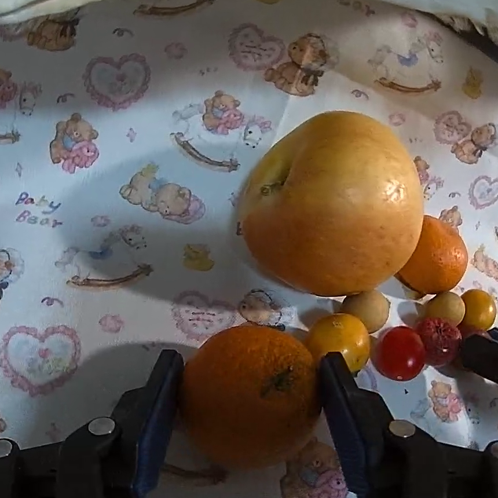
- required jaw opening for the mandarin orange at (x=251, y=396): 4.2 centimeters
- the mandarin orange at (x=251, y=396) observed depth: 9.6 centimeters
